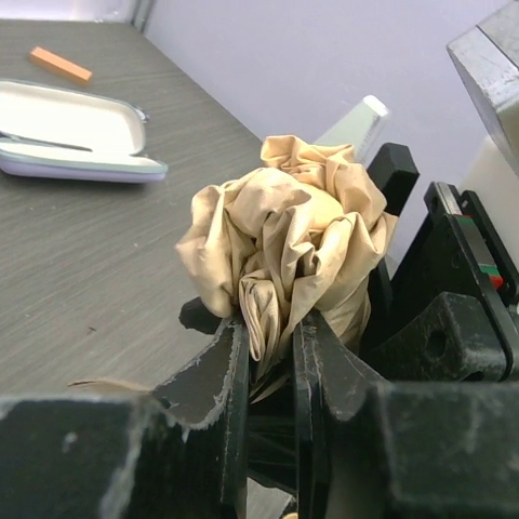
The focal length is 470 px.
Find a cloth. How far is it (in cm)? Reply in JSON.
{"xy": [283, 243], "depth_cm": 12.8}
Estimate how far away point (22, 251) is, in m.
0.436
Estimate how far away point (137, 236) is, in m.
0.523
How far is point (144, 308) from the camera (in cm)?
46.5
